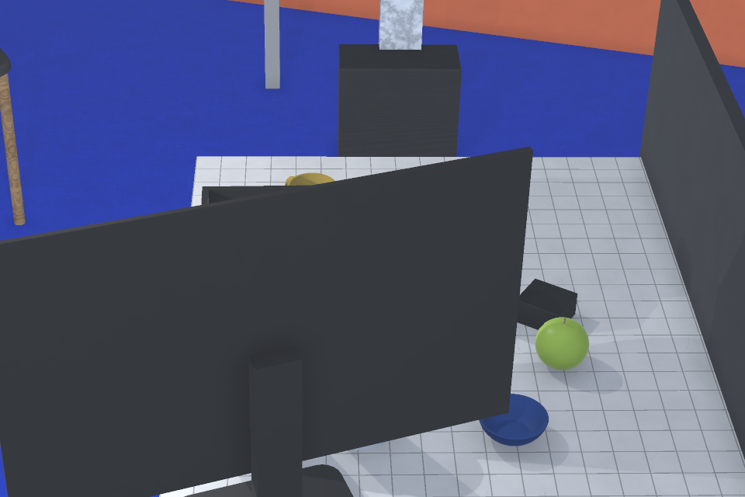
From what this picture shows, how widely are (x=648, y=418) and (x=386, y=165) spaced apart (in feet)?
2.399

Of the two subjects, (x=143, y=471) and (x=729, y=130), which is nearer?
(x=143, y=471)

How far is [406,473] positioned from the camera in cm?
202.2

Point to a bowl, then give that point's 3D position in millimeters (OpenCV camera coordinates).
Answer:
(518,422), at (194, 232, 2103)

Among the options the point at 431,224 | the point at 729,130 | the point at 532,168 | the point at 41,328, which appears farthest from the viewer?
the point at 532,168

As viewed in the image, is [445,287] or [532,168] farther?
[532,168]

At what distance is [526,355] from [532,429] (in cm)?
16.8

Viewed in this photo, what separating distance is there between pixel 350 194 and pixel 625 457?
60.5cm

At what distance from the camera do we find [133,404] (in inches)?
68.61

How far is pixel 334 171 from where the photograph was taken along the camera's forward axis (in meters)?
2.631

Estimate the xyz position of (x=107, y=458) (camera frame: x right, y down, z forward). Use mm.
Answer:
(-297, 236, 1771)

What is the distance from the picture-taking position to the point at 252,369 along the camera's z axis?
1.753 m

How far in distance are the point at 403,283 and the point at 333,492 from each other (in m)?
0.335

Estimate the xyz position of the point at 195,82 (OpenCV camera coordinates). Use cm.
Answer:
(-52.7, -49.4, 470.9)

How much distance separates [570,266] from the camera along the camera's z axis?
2416 millimetres

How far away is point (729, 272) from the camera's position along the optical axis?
6.988 feet

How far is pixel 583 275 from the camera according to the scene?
2398mm

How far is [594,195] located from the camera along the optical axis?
8.491 feet
